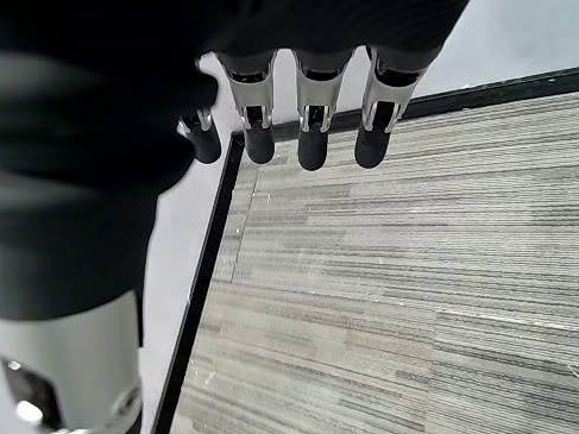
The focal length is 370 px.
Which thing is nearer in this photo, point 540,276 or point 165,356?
point 540,276

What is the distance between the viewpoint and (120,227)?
0.213ft

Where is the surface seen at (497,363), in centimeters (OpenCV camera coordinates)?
(30.0, 21.2, 53.1)

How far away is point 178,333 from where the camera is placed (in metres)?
0.817

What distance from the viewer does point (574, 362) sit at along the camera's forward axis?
0.489 meters

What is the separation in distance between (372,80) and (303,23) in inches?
2.10

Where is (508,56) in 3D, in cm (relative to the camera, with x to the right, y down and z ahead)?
(33.7, -24.6, 60.5)

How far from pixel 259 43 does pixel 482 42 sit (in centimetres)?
62.5

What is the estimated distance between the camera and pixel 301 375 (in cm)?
67.8

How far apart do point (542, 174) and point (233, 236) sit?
0.616m

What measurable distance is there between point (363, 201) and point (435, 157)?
5.91 inches

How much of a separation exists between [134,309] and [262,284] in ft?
2.419

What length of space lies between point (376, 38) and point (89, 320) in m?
0.088

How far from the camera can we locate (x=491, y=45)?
59.5 centimetres

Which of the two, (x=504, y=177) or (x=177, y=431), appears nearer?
(x=504, y=177)

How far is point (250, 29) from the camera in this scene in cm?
8.2

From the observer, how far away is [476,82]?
66.4cm

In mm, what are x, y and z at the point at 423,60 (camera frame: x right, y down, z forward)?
(38, -44, 110)

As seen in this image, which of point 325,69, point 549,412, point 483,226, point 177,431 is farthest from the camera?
point 177,431

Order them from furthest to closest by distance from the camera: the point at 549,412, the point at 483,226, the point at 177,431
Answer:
the point at 177,431, the point at 483,226, the point at 549,412

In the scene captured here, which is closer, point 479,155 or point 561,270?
point 561,270

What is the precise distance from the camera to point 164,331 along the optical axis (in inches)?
31.14

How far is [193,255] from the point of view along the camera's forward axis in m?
0.852
